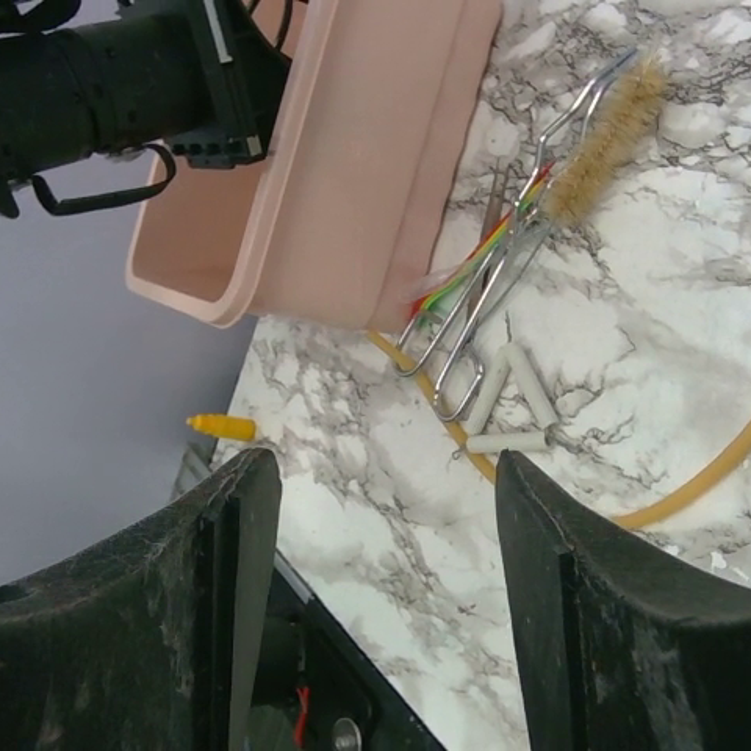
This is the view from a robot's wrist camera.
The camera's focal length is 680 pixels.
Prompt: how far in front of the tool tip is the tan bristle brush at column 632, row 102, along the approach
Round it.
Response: 0.26 m

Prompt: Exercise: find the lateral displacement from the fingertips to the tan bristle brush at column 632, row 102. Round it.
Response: right: 0.13 m

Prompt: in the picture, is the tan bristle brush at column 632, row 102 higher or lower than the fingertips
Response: higher

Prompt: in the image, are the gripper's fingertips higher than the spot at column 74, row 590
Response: yes

